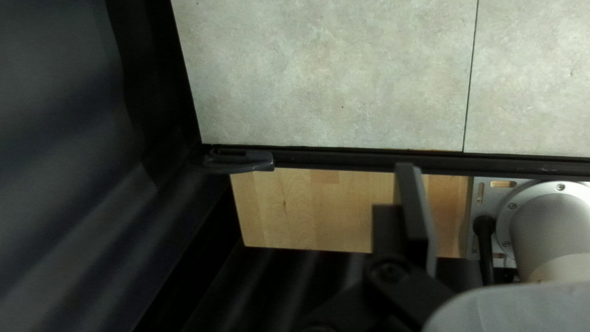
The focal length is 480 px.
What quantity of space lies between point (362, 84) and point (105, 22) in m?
0.334

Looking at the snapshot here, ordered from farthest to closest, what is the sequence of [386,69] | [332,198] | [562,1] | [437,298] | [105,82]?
[105,82], [332,198], [386,69], [562,1], [437,298]

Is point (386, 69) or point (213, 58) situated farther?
point (213, 58)

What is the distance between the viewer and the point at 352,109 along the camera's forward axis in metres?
0.521

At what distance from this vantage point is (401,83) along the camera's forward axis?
0.493 metres

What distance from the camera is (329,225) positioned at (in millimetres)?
609

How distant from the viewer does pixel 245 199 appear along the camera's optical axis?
2.043 ft

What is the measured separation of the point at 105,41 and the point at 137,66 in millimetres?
78

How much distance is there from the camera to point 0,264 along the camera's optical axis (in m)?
0.535

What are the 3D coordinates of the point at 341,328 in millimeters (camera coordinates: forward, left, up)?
(96, -10, -33)

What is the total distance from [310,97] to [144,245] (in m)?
0.446

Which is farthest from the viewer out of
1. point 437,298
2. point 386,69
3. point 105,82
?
point 105,82

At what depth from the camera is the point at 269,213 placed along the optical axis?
624 millimetres

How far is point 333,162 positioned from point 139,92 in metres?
0.334

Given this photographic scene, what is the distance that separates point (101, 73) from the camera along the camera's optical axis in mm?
634

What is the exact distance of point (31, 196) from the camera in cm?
56.4

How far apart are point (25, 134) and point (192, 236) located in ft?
1.666

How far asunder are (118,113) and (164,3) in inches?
7.40

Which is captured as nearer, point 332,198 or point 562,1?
point 562,1

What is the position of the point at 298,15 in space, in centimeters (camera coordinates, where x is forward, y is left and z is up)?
(48.5, -0.4, 14.7)

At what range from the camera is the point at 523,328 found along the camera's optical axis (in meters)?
0.069

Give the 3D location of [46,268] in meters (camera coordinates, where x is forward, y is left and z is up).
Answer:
(0.604, 0.295, -0.123)

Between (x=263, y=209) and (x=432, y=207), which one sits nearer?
(x=432, y=207)
